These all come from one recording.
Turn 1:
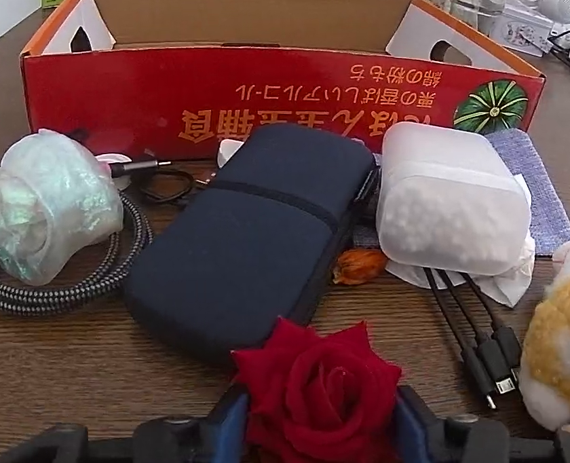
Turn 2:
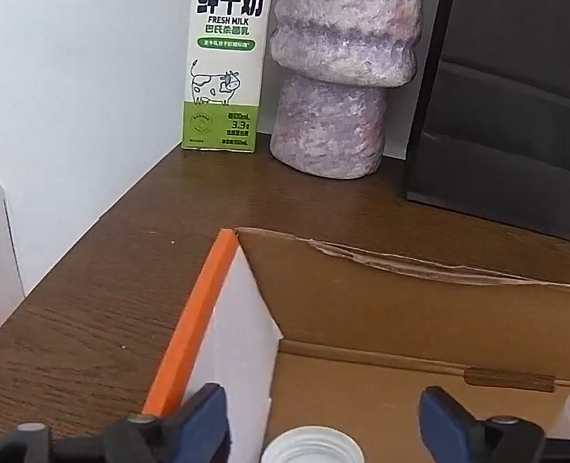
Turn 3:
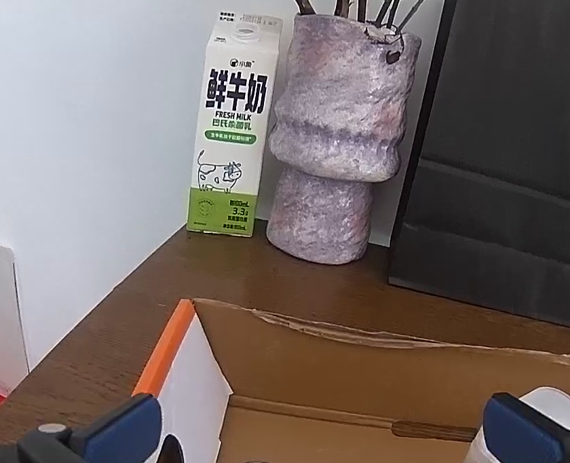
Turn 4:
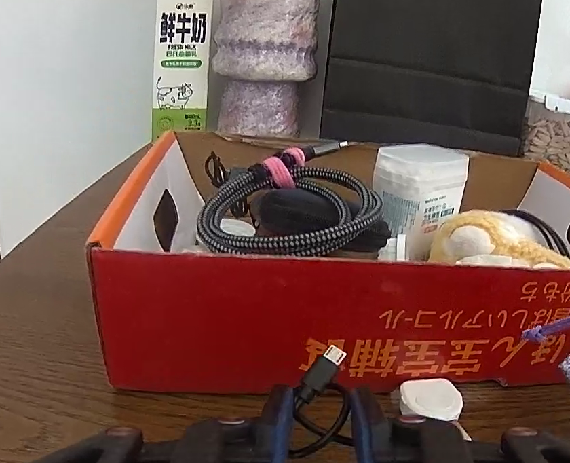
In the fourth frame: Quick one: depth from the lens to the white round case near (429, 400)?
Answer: 0.208 m
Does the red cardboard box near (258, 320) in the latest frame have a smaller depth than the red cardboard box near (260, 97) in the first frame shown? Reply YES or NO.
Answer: YES
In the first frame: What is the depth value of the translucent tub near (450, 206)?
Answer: 0.208 m
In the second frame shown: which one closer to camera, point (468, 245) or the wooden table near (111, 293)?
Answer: the wooden table near (111, 293)
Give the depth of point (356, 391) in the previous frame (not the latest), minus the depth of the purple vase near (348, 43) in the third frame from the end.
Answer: -0.100 m
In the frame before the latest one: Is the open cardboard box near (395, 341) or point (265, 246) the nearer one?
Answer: the open cardboard box near (395, 341)
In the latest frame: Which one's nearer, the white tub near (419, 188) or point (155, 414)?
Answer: point (155, 414)
